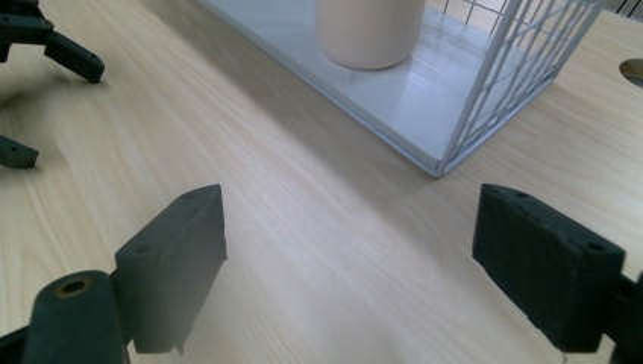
Prompt: How far away from the viewer does the spot at pixel (343,70) sit in mm?
Response: 259

Prompt: How far is the spot at pixel (141,135) from where the picture was taken in mm?
Response: 242

Prompt: What's the 3D distance the spot at pixel (194,226) to the spot at pixel (458,61) in mm?
Response: 258

Prompt: How far off is the spot at pixel (194,226) from whoever took this picture in mm?
Response: 78

Prompt: What is the depth value of the spot at pixel (304,35) in mm?
Response: 291

